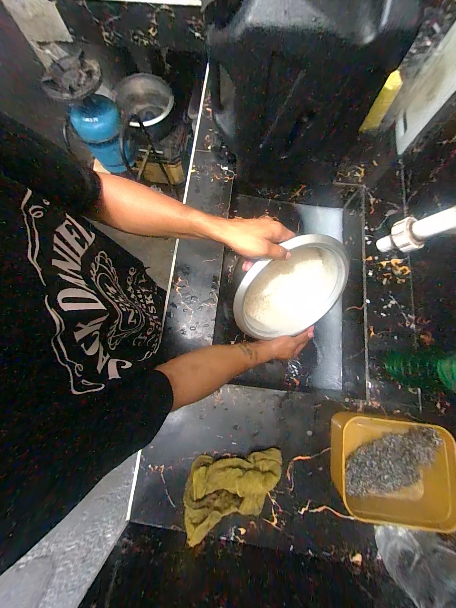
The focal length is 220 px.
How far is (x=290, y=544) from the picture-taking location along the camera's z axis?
404mm

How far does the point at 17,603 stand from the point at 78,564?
0.073m

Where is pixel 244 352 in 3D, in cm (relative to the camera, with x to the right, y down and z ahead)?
(3.6, 10.5, 46.7)

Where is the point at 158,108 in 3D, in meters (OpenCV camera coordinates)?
(-0.450, -1.271, 1.411)

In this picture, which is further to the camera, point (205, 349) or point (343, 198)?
point (343, 198)

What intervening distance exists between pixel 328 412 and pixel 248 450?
18.4 cm

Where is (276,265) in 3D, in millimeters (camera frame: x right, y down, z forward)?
(108, -85, 481)

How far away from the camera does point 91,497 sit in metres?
0.483

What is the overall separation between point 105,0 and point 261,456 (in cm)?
149.6

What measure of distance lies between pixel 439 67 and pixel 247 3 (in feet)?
1.606

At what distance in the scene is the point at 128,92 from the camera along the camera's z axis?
4.407ft

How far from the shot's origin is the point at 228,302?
593 mm

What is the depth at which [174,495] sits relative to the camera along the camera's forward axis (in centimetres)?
41.5

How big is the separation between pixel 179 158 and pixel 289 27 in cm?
132.2

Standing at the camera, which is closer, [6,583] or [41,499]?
[41,499]

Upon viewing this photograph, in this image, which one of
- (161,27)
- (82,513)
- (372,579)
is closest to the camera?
(372,579)

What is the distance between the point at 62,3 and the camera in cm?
78.3

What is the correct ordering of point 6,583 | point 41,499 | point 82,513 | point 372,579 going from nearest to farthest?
point 41,499 → point 6,583 → point 372,579 → point 82,513

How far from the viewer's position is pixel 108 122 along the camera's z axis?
3.067 ft

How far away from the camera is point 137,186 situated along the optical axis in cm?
34.4

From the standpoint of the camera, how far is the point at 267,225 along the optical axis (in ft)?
1.113

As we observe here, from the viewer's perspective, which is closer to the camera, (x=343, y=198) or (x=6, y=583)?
(x=6, y=583)

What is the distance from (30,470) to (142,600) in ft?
0.806
